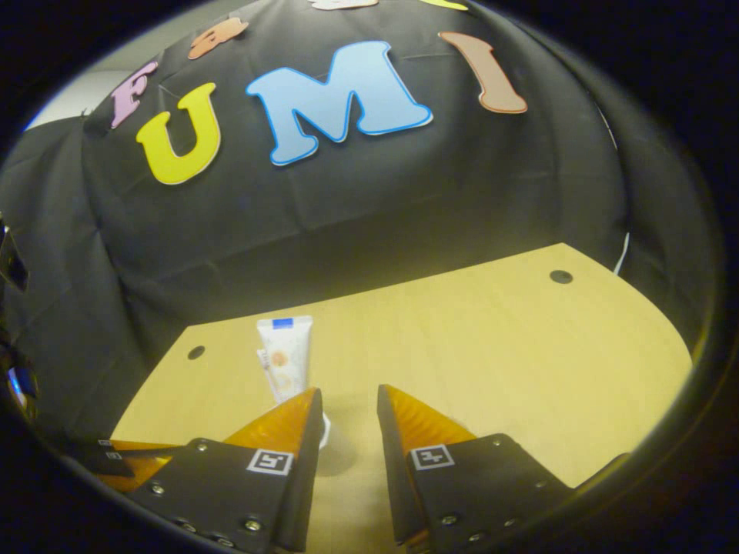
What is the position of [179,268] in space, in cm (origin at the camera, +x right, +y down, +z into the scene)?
(-52.5, -3.0, 54.4)

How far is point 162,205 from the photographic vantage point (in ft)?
1.502

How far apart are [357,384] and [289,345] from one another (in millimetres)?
190

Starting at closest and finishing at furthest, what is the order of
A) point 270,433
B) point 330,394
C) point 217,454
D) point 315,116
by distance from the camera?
point 217,454
point 270,433
point 330,394
point 315,116

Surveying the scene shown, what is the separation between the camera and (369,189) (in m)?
0.480

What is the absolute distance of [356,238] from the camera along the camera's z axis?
52.9 cm

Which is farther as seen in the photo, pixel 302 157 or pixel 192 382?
pixel 302 157

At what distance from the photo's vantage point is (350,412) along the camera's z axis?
0.272m

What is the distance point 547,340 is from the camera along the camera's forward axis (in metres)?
0.288

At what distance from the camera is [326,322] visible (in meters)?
0.486

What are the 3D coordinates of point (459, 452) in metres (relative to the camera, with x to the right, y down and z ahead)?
(0.036, 0.073, 0.065)

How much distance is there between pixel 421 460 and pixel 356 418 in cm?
23.7

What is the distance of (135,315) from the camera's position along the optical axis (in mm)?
546

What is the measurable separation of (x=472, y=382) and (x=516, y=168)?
0.510 m

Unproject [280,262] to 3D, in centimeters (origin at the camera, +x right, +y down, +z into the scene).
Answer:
(-20.7, -3.9, 55.3)

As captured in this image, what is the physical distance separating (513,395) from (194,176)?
0.767 metres

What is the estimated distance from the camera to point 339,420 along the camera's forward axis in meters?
0.262

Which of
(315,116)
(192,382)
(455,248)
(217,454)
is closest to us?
(217,454)

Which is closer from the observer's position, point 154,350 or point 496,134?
point 496,134

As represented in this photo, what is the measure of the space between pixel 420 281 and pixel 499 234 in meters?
0.232

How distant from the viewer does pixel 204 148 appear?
0.409m

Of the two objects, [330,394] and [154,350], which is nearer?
[330,394]
